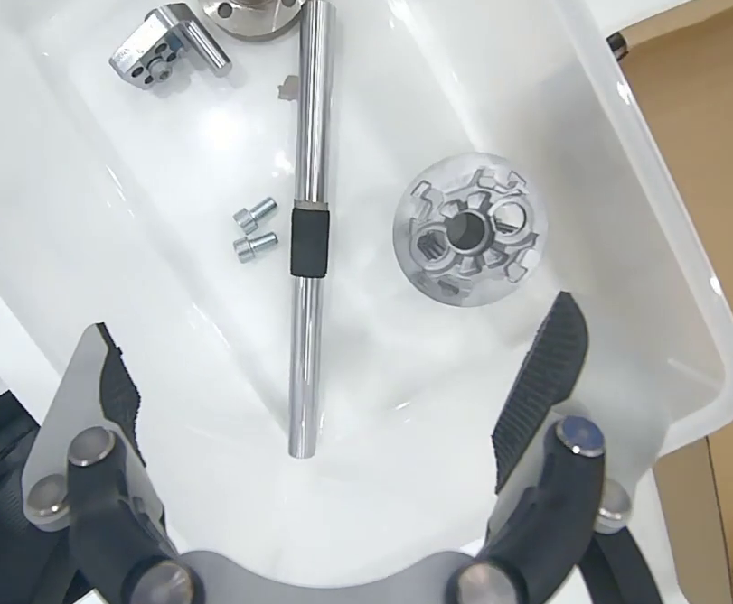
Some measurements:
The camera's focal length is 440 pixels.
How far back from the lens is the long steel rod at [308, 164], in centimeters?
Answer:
21 cm.
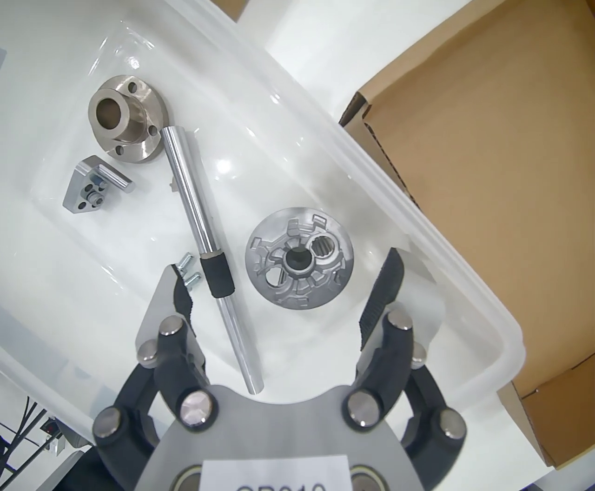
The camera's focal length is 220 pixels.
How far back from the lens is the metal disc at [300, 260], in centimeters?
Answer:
11 cm.
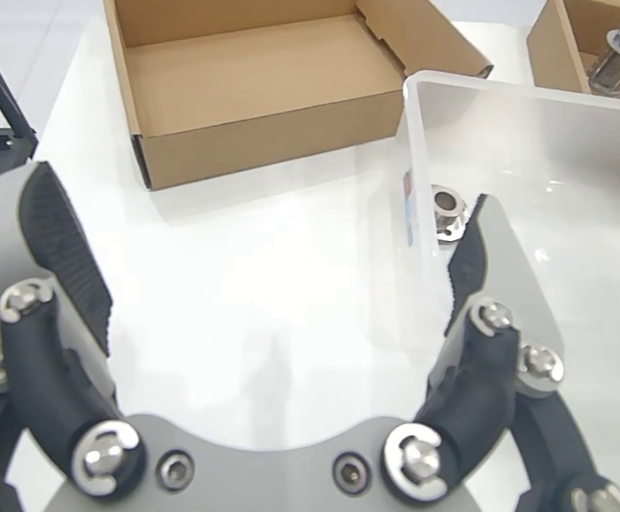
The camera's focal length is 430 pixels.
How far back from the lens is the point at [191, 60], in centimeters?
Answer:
42 cm.
